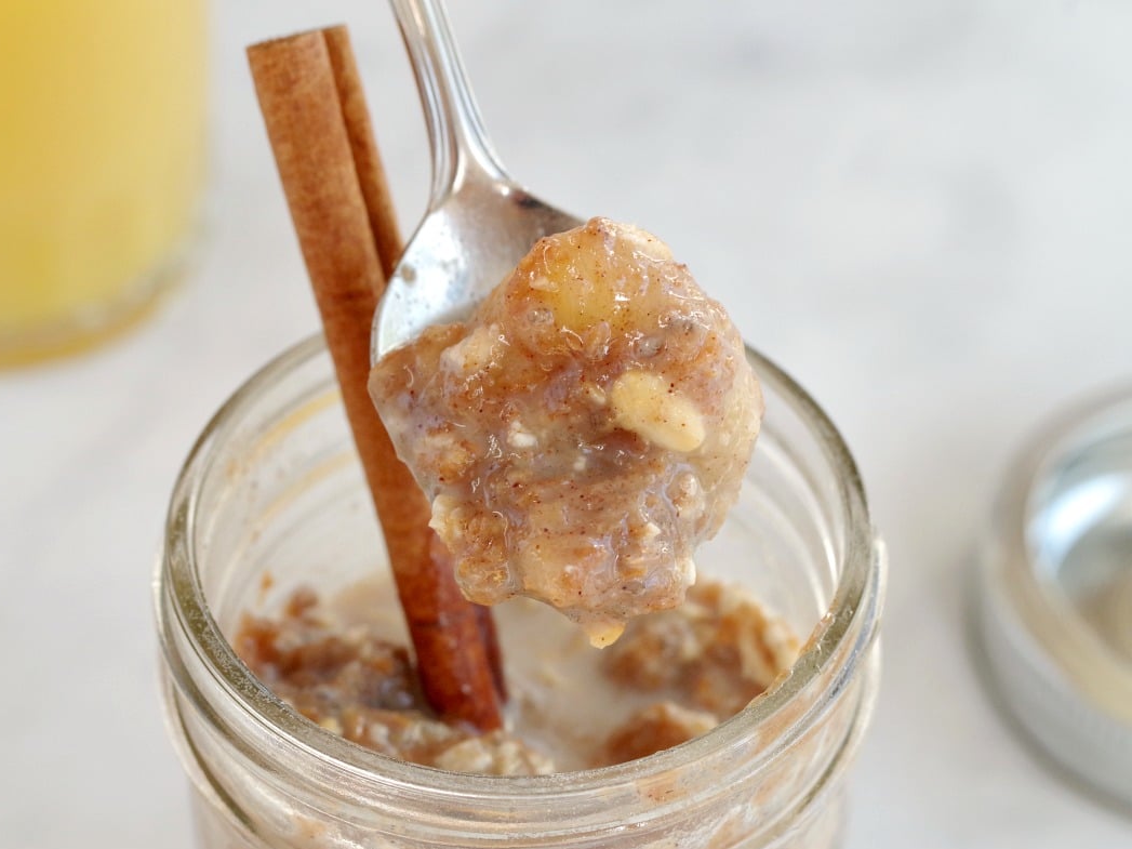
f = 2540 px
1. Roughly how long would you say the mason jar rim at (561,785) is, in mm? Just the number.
69
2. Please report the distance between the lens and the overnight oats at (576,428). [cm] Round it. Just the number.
23
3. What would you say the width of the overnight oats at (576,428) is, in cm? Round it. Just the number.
4
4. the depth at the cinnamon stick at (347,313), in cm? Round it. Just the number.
26
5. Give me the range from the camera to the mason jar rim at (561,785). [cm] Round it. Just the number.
23
